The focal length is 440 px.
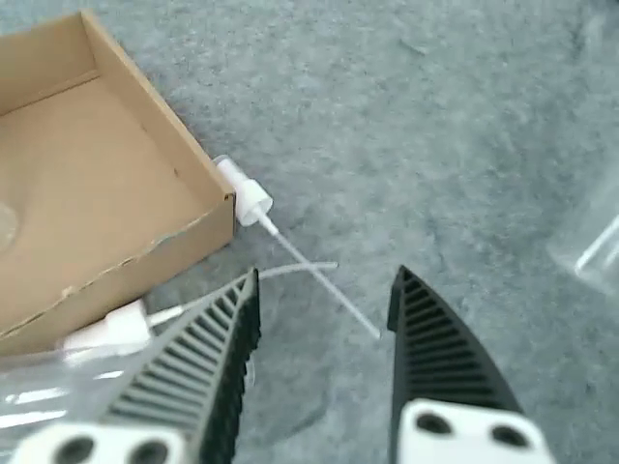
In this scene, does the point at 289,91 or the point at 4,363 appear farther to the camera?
the point at 289,91

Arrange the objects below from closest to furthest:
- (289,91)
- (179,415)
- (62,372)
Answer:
(179,415), (62,372), (289,91)

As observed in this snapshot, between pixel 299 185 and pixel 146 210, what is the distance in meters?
0.10

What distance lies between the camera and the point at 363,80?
1.082 feet

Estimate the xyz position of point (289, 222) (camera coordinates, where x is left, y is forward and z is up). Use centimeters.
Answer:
(1.2, 27.6, 0.8)

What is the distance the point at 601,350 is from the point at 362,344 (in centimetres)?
14.3

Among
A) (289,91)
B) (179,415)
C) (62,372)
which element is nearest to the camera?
(179,415)

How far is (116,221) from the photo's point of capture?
0.27 metres

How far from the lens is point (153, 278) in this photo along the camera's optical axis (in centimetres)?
24.4

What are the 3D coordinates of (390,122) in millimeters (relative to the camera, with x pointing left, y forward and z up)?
(-59, 314, 82)

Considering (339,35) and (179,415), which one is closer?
(179,415)

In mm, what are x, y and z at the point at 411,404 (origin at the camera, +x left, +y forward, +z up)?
(-19, 81, -31)

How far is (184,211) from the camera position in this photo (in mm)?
279

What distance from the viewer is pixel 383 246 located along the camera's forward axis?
27.3cm

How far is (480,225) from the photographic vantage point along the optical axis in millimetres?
286

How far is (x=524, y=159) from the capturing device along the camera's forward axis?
31.3cm

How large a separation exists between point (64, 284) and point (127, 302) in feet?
0.13

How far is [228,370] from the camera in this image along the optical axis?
0.321ft

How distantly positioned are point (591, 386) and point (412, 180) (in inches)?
6.29

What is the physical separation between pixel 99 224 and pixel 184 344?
198 mm

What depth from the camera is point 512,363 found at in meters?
0.25

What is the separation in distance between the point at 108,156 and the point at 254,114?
0.10 metres

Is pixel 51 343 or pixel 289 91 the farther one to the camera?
pixel 289 91
